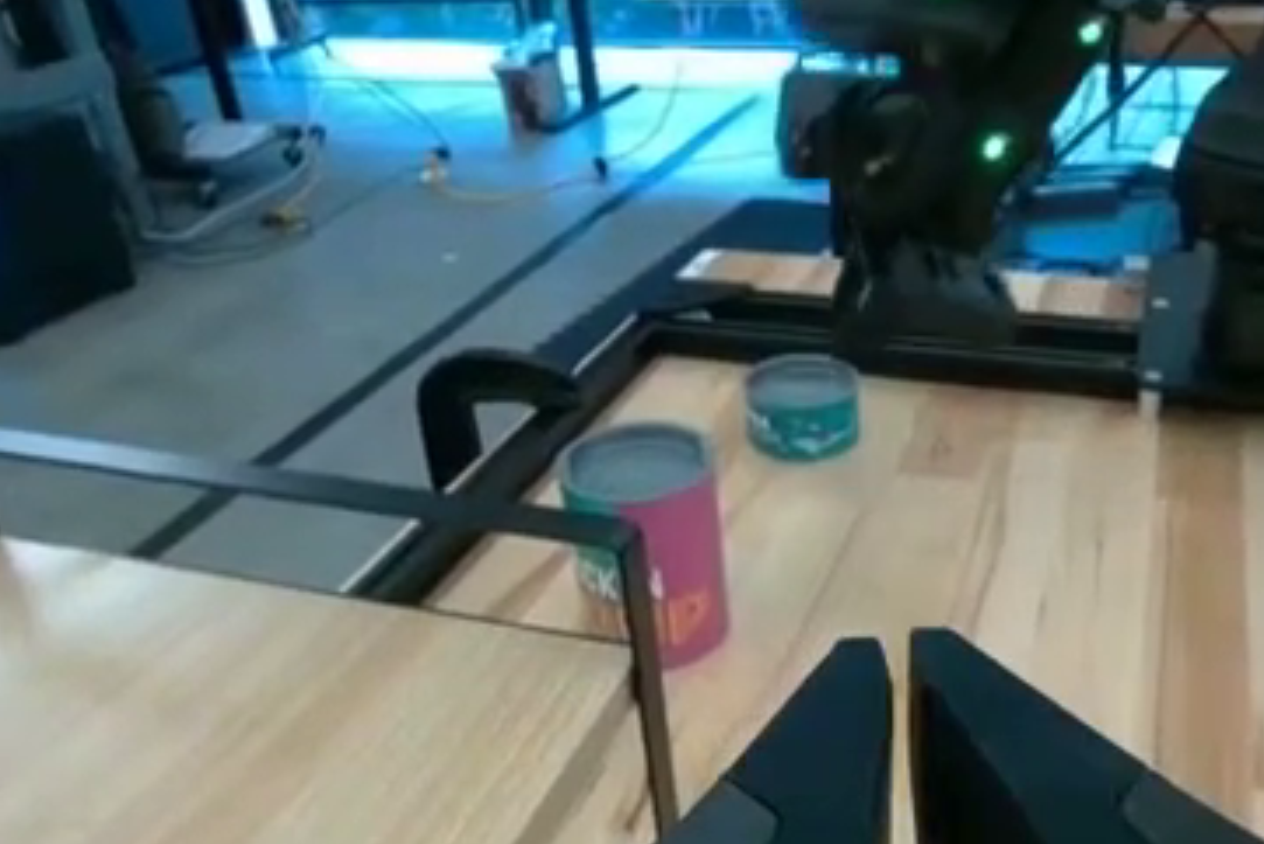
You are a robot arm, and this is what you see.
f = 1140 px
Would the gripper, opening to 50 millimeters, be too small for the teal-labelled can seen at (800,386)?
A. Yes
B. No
A. Yes
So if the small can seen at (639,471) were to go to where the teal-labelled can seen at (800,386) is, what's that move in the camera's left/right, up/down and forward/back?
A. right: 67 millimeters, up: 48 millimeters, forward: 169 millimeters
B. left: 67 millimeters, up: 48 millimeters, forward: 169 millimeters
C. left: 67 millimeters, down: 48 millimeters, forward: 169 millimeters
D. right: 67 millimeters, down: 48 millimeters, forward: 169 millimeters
A. right: 67 millimeters, up: 48 millimeters, forward: 169 millimeters
